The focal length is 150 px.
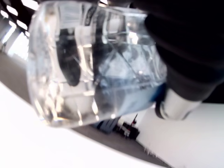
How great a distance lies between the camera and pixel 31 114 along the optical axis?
49.6cm

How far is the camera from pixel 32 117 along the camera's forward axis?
0.48 meters
